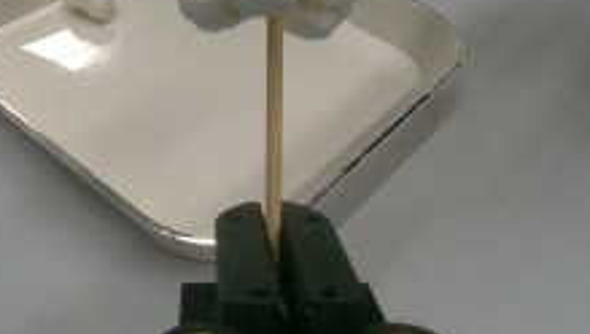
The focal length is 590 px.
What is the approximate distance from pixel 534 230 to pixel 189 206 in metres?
0.110

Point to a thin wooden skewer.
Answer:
(273, 109)

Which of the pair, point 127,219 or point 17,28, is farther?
point 17,28

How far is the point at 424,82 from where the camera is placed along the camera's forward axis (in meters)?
0.235

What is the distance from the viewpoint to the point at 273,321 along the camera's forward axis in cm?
7.7

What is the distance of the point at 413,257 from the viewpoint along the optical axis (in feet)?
0.591

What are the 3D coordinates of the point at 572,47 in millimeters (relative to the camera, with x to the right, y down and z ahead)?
(118, -51, 278)

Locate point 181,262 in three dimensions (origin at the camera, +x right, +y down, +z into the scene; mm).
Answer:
(-32, 27, 162)

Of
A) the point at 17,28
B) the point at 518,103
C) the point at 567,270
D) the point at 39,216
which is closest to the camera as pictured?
the point at 39,216

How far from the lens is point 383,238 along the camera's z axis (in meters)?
0.183

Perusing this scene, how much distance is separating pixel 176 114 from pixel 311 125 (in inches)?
1.84

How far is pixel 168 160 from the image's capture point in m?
0.185

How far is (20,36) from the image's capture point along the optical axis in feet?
0.699

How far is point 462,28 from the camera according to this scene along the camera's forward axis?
0.898 feet

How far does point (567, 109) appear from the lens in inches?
9.64

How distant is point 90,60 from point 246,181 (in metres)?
0.079

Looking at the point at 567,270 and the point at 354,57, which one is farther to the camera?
the point at 354,57

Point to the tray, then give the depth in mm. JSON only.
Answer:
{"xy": [176, 125], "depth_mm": 197}

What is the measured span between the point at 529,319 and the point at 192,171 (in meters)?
0.107
